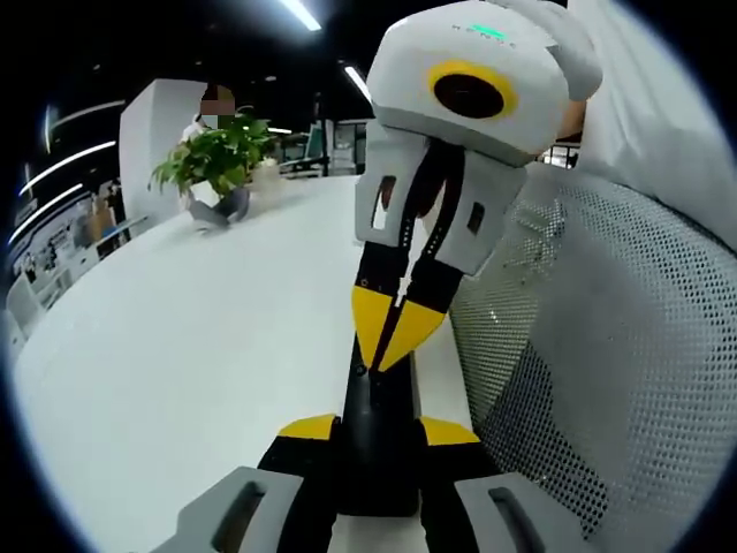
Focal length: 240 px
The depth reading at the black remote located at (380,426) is 11 cm.
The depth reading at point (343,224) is 45 cm.
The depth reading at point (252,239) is 40 cm.
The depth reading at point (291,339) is 19 cm.
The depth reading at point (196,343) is 17 cm.
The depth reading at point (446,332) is 19 cm.
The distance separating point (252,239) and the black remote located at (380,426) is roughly 41 cm.
